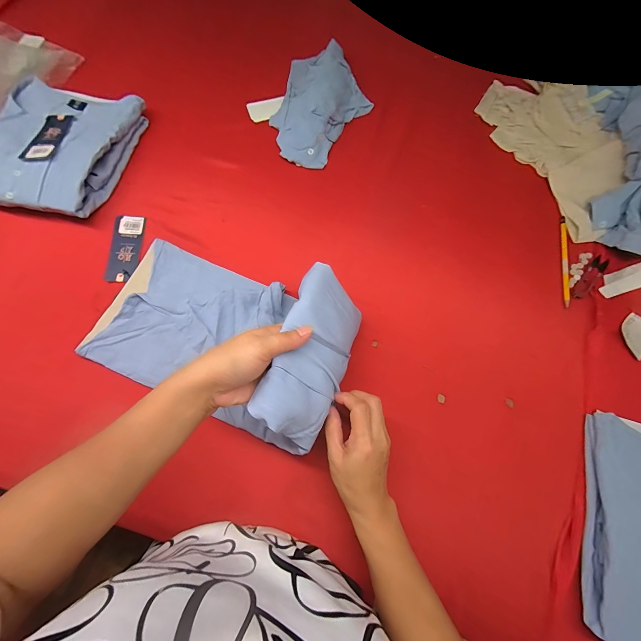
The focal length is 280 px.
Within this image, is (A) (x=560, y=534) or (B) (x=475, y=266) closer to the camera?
(A) (x=560, y=534)

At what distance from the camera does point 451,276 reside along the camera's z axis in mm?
528

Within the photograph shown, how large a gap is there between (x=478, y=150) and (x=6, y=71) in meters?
0.982

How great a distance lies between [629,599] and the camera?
312 mm

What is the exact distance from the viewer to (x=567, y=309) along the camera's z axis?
461 mm

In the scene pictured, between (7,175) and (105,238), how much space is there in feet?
0.562

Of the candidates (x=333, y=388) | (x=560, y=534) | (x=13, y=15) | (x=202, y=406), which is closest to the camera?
(x=202, y=406)

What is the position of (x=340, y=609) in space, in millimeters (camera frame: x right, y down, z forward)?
(15, 206, 203)

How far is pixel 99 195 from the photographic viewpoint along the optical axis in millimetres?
488

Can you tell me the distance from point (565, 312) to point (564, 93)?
456mm

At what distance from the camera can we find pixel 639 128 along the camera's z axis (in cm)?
47.4

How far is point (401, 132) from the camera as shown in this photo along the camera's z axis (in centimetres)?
56.3

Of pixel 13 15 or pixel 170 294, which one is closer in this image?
pixel 170 294

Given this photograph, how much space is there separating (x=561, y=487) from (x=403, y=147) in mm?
609

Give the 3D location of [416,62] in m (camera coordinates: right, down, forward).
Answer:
(0.219, -0.592, 0.652)

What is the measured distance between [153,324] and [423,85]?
2.363 feet

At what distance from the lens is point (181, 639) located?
0.536ft

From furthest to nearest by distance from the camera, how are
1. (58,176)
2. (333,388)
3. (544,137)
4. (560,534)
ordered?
(544,137) → (58,176) → (560,534) → (333,388)

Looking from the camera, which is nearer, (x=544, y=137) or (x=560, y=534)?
(x=560, y=534)

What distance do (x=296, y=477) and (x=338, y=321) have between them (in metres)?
0.201

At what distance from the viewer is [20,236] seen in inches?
18.21

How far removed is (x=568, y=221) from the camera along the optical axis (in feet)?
1.686

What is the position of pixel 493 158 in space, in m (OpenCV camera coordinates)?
(0.340, -0.317, 0.558)
